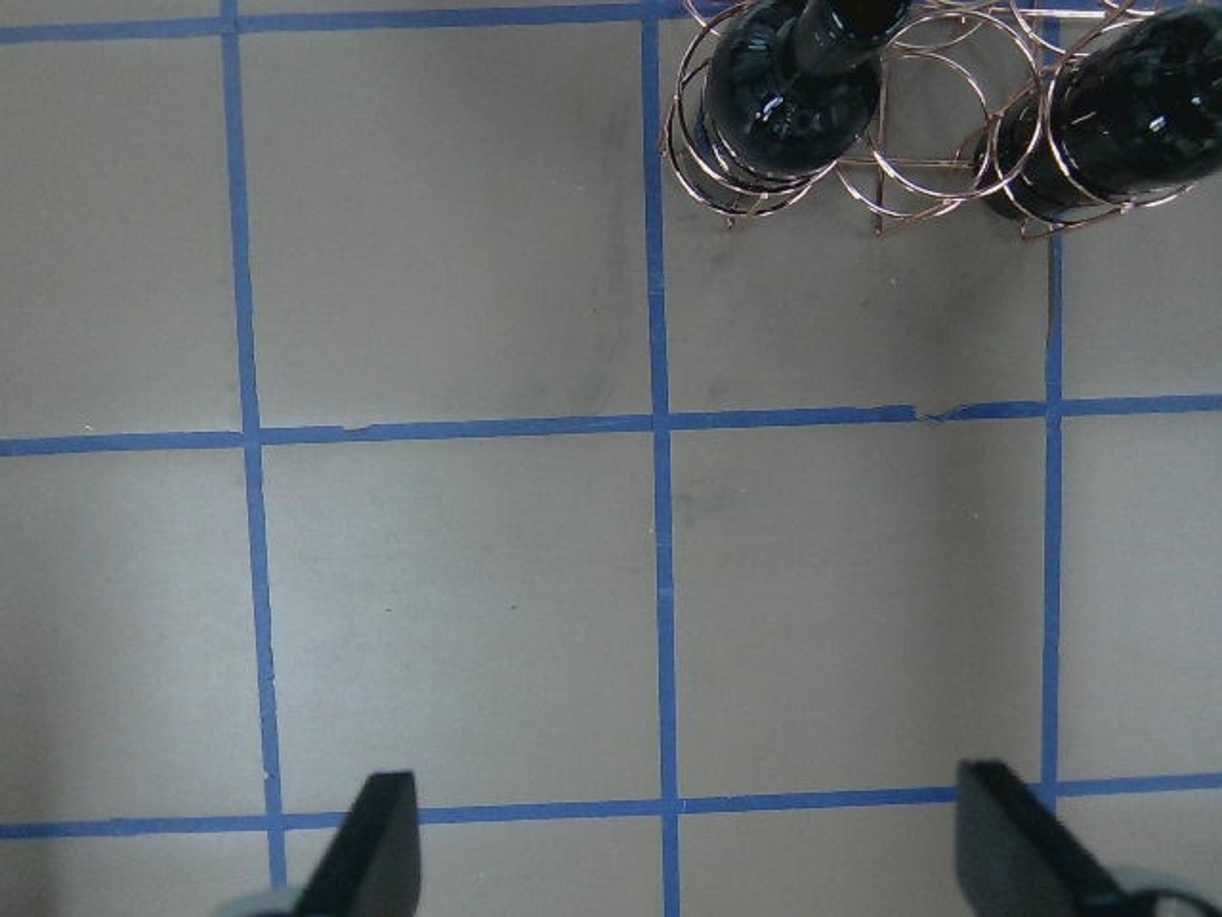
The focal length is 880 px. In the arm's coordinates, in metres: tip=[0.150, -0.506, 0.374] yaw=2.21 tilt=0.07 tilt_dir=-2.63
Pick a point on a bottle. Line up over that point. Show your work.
Bottle: pixel (791, 85)
Spot straight below the gripper: (632, 538)
Gap right in the picture ≈ 0.059 m
Gap up in the picture ≈ 0.195 m
Picture right, in the arm's axes = (cos(yaw), sin(yaw)) = (cos(2.21), sin(2.21)) = (-0.597, 0.803)
Picture up, in the arm's axes = (-sin(yaw), cos(yaw)) = (-0.803, -0.597)
Move = gap right × picture right + gap up × picture up = 0.059 × (-0.597, 0.803) + 0.195 × (-0.803, -0.597) = (-0.192, -0.069) m
Goal = tip + move = (0.150, -0.506) + (-0.192, -0.069) = (-0.042, -0.575) m
Distance to move = √((-0.192)² + (-0.069)²) = 0.204 m
Lined up before the move (within 0.02 m)? 0.204 ≥ 0.02, so no
